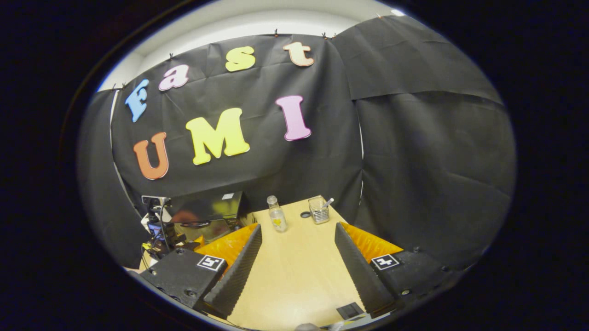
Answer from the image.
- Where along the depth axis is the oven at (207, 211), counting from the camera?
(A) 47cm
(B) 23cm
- A
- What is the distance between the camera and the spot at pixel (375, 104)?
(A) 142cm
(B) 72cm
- B
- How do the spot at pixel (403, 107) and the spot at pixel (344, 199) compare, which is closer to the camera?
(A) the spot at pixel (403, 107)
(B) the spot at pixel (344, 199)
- A
